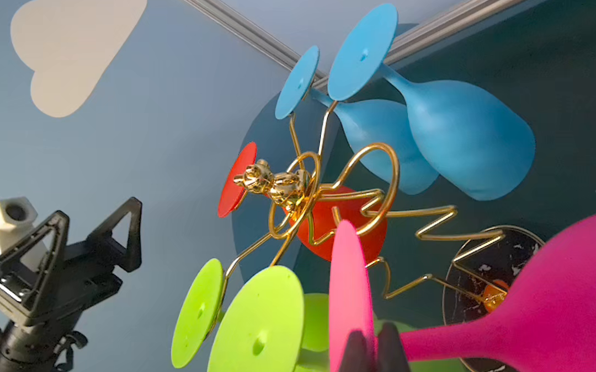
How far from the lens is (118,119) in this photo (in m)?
0.817

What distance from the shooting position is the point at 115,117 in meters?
0.814

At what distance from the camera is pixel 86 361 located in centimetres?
79.9

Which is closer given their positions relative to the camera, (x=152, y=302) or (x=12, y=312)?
(x=12, y=312)

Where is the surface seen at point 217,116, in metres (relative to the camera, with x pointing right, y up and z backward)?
(-0.176, 0.157, -0.896)

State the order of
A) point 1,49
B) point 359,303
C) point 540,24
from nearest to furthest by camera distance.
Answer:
point 359,303
point 540,24
point 1,49

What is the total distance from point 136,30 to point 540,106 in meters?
0.791

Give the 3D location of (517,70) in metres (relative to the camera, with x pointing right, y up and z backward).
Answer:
(0.334, 0.163, -0.503)

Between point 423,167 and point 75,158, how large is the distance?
0.682 metres

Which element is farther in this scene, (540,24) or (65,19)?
(65,19)

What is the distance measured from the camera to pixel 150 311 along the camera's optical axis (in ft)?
2.763

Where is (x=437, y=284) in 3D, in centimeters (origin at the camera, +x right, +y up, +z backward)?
(19.4, -12.5, -50.6)

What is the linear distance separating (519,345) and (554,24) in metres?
0.541

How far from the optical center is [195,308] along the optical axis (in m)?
0.338

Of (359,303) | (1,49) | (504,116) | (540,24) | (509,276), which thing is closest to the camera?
(359,303)

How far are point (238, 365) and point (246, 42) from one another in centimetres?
82.0

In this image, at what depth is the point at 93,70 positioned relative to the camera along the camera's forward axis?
798 millimetres

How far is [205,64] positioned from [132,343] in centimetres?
55.2

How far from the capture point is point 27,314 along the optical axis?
1.285ft

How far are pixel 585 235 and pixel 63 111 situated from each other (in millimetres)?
860

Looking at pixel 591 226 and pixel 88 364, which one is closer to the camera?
pixel 591 226

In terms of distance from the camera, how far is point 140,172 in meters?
0.832

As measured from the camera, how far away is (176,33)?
859 millimetres
